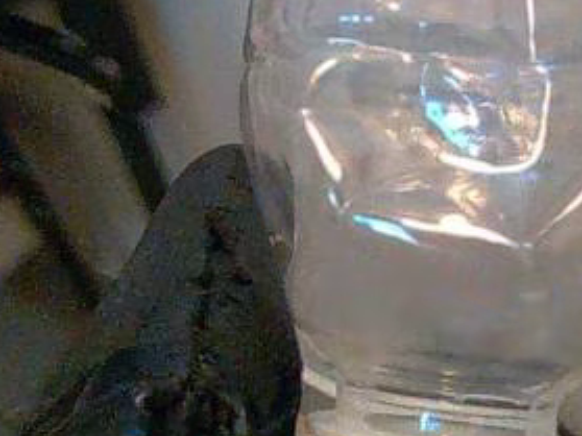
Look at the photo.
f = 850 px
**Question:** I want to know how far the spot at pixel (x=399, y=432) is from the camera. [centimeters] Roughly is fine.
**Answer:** Close to 8 centimeters.

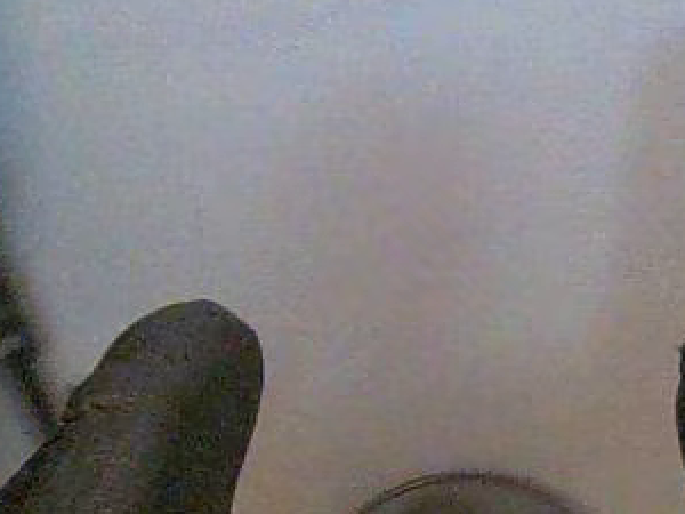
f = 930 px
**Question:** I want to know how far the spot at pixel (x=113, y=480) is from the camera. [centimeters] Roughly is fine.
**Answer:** Close to 7 centimeters.

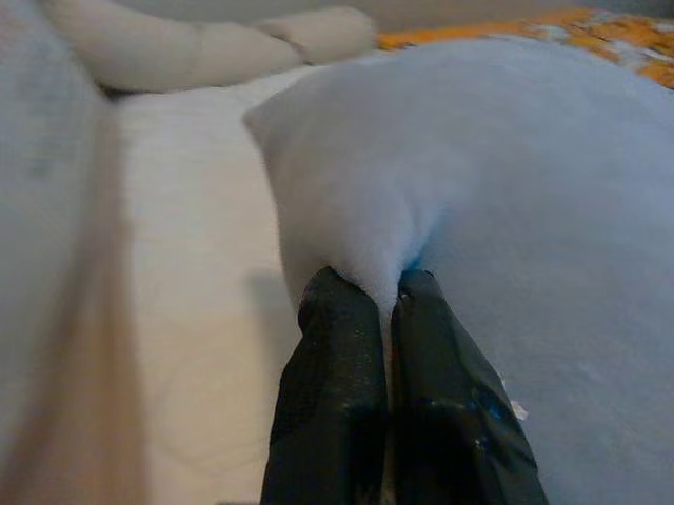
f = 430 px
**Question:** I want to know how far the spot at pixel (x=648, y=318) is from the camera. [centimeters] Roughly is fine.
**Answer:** Close to 10 centimeters.

